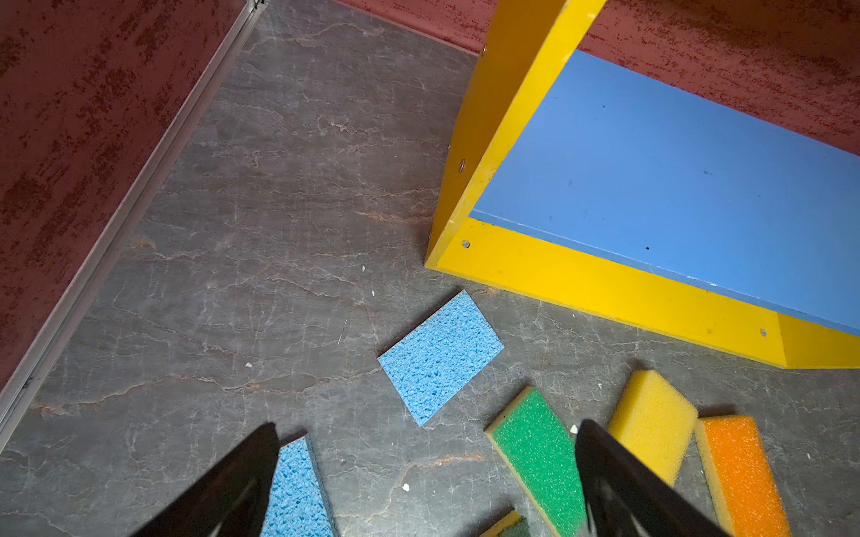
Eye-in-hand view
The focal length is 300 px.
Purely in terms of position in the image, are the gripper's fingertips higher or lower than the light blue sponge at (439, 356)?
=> lower
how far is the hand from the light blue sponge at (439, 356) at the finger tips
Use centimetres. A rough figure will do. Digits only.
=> 23
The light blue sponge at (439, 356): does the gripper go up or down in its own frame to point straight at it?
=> down
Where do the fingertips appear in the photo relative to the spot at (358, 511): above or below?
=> above
